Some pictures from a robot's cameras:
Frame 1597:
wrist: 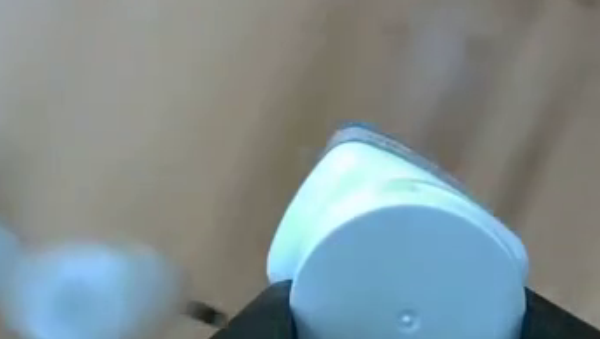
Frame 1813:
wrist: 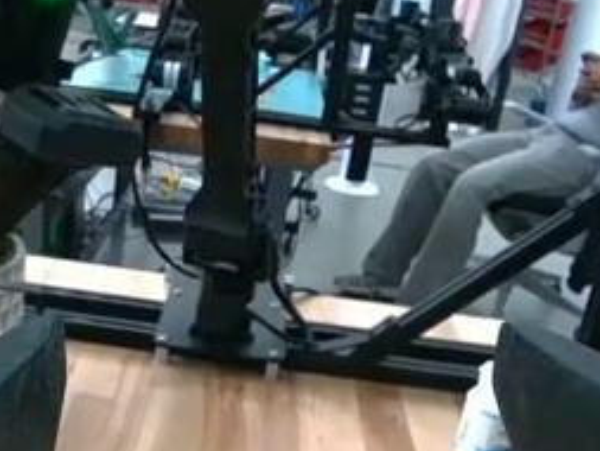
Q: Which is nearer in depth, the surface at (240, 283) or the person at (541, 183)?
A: the surface at (240, 283)
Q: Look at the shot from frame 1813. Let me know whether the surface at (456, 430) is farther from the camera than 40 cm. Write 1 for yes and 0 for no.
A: 1
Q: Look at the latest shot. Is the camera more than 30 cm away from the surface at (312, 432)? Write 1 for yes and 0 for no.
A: 1
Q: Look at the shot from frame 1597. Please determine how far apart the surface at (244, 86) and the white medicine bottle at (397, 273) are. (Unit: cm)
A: 32.0 cm
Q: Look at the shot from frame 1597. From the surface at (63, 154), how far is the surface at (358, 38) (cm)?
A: 21.4 cm
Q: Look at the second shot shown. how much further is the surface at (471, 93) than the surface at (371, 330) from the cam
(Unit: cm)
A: 111.2 cm
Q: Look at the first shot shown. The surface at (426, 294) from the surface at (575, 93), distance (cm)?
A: 34.4 cm
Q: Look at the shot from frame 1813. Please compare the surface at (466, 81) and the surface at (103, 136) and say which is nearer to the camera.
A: the surface at (103, 136)
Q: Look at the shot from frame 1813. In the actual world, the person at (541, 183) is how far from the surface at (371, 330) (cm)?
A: 212.2 cm
